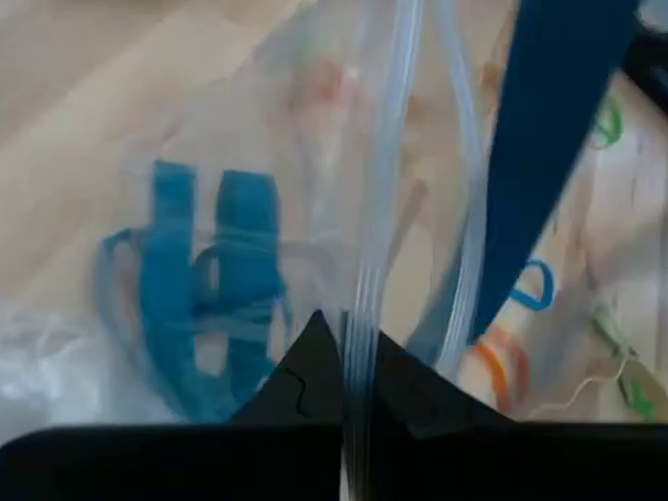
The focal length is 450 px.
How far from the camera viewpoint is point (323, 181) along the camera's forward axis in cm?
23.9

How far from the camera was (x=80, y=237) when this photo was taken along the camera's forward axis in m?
0.17

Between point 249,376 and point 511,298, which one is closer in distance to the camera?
point 249,376

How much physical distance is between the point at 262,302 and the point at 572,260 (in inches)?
9.75

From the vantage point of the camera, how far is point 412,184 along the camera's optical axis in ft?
0.92

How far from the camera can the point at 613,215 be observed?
0.39 metres

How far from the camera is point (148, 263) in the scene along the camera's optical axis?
18.6 centimetres

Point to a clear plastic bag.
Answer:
(267, 209)

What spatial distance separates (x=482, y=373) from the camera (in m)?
0.26

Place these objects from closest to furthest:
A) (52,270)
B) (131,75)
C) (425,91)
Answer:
(52,270), (131,75), (425,91)

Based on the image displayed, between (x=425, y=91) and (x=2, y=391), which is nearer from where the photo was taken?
(x=2, y=391)

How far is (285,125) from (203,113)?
0.146 feet

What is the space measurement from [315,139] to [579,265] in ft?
0.73

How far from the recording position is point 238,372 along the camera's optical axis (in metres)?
0.19

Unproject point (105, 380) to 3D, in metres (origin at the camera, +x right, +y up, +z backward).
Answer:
(-0.086, -0.049, -0.163)

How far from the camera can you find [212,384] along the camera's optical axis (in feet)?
0.60

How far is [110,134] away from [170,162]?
0.03 meters

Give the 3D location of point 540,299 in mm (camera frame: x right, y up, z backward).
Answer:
(135, -33, -306)
